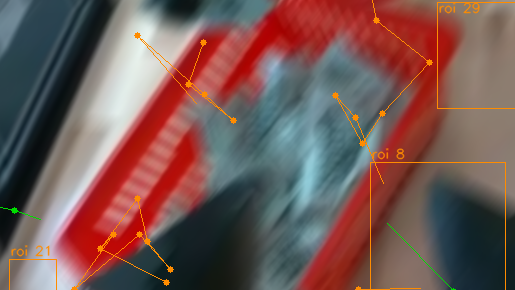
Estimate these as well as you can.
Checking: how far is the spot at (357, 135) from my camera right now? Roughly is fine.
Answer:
Roughly 19 centimeters from the viewpoint.
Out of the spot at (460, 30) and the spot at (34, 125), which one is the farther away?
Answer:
The more distant is the spot at (34, 125).
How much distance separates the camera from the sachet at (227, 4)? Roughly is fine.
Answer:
I'd estimate 19 centimeters.
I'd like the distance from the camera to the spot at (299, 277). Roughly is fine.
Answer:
About 20 centimeters.
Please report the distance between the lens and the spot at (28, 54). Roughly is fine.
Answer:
Somewhere near 206 centimeters.
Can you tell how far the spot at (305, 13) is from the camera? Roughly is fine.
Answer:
Estimated at 21 centimeters.
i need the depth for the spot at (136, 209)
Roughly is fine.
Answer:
Approximately 23 centimeters.
